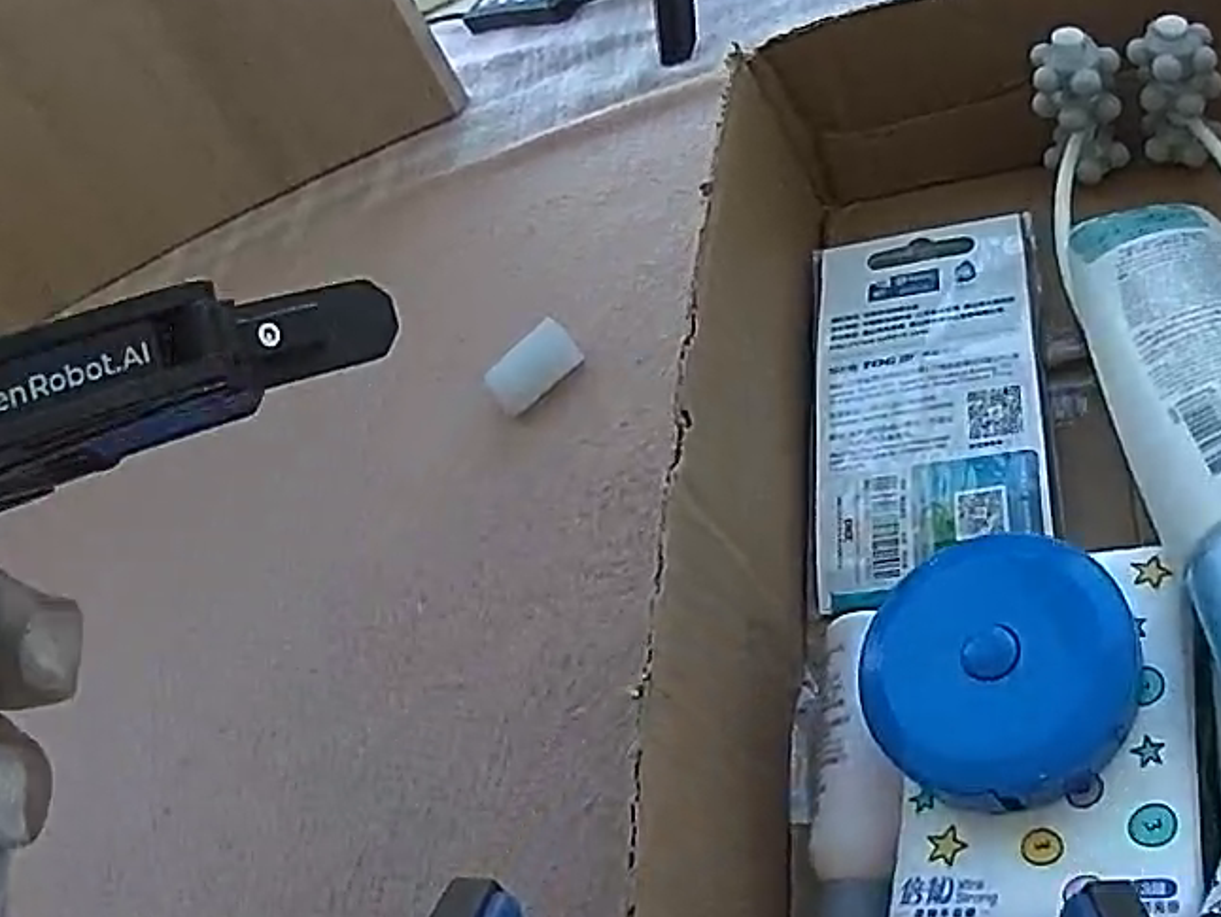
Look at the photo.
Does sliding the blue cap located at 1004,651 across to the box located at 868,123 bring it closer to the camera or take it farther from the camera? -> farther
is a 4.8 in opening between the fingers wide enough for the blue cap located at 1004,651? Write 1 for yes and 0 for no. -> 1
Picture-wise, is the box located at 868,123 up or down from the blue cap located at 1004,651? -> up
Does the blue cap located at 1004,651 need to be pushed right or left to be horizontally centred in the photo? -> left
